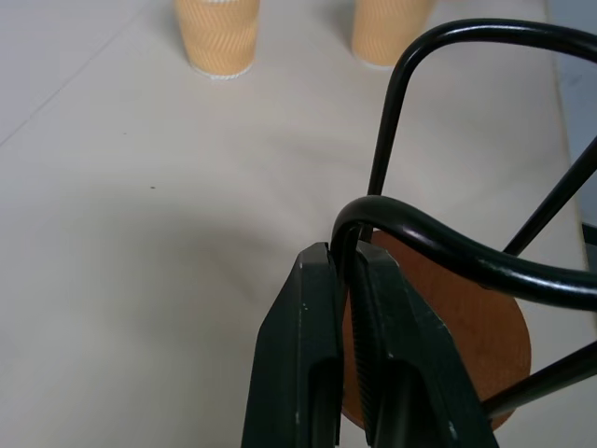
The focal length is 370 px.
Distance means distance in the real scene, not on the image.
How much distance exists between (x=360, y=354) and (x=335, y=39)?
0.343 meters

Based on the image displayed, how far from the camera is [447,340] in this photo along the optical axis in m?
0.063

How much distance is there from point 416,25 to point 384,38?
0.088ft

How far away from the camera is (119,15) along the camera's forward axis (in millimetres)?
340

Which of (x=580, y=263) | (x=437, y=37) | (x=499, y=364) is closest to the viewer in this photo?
(x=437, y=37)

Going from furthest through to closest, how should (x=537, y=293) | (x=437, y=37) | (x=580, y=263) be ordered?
(x=580, y=263), (x=437, y=37), (x=537, y=293)

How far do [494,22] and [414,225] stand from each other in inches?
2.69

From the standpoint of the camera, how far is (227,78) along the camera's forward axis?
30.7 cm

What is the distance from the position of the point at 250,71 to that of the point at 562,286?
1.007ft

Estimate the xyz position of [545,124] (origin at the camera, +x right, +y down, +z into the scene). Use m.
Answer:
(0.212, -0.087, 0.312)

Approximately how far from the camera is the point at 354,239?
8.4 centimetres

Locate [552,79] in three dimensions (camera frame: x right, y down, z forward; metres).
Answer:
(0.241, -0.139, 0.345)

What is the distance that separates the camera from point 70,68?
0.301m

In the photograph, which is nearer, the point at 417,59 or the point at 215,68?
the point at 417,59

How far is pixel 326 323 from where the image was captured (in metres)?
0.064

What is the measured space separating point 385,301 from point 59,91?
32.3 centimetres

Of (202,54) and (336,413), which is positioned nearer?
(336,413)

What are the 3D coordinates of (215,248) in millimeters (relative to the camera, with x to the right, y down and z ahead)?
(-51, 14, 226)

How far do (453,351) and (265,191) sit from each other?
20.1 centimetres

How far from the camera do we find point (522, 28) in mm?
91

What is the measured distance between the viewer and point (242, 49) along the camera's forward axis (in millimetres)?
291

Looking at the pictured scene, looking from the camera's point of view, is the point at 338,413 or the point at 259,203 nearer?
the point at 338,413

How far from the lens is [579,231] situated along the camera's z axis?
255 millimetres
